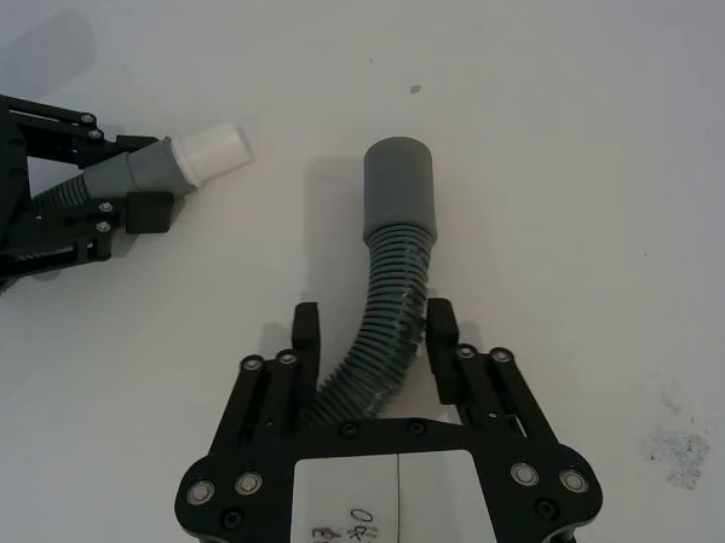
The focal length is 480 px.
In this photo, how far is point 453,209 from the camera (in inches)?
6.85

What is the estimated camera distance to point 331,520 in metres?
0.095

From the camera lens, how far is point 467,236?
170 millimetres

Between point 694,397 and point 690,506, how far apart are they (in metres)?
0.031

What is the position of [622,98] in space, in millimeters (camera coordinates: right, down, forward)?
(100, -66, 182)

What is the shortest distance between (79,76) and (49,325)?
0.117m

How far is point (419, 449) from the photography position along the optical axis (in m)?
0.112

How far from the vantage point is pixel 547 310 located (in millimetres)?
159

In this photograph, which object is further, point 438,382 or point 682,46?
point 682,46

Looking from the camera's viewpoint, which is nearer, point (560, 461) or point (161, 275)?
point (560, 461)

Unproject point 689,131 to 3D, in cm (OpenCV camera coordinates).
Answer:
(12.0, -5.2, 17.4)

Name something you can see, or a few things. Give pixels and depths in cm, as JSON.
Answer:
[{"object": "table", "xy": [682, 456], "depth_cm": 14.1}]

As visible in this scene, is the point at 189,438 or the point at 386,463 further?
the point at 189,438

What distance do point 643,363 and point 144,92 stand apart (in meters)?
0.222

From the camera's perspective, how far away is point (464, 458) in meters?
0.109

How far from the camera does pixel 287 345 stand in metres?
0.165

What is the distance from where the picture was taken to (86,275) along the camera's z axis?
0.597 ft

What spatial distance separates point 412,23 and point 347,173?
78 mm
